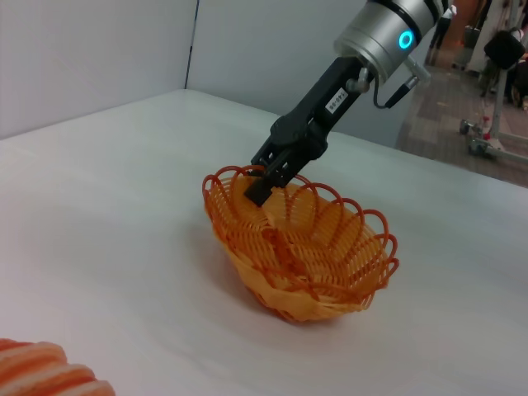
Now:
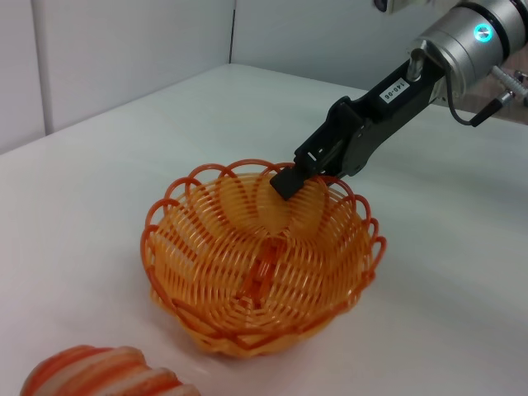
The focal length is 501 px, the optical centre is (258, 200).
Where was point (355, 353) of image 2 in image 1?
[271, 364]
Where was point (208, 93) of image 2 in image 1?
[161, 115]
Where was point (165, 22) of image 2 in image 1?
[123, 44]
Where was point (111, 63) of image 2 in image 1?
[65, 77]
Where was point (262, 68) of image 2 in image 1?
[218, 96]
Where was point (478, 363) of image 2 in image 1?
[383, 378]
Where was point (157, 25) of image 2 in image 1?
[114, 45]
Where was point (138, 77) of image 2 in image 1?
[91, 93]
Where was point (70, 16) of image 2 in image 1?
[27, 29]
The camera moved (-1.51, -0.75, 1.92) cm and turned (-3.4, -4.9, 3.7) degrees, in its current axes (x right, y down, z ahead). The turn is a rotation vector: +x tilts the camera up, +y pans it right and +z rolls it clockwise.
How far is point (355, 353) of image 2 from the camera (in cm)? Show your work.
Same point in image 1: (271, 364)
Lens distortion: small
Without the rotation = (271, 364) rotated by (3.4, 4.9, -3.7) degrees = (323, 330)
Shift in x = 323 - 355 = -32 px
Pixels from centre = 323 - 258 = 65 px
Depth = (focal length * move right - pixels from centre * move ahead) / shift = (501 * (-1.51) - 65 * 1.92) / (-32) = (-756.51 - 124.8) / (-32) = -881.31 / (-32) = 27.5 cm
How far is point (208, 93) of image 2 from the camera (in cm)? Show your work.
Same point in image 1: (161, 115)
Lens distortion: small
Without the rotation = (161, 115) rotated by (3.4, 4.9, -3.7) degrees = (198, 90)
Shift in x = 198 - 208 = -10 px
Pixels from centre = 198 - 258 = -60 px
Depth = (focal length * move right - pixels from centre * move ahead) / shift = (501 * (-1.51) - (-60) * 1.92) / (-10) = (-756.51 - (-115.2)) / (-10) = -641.31 / (-10) = 64.1 cm
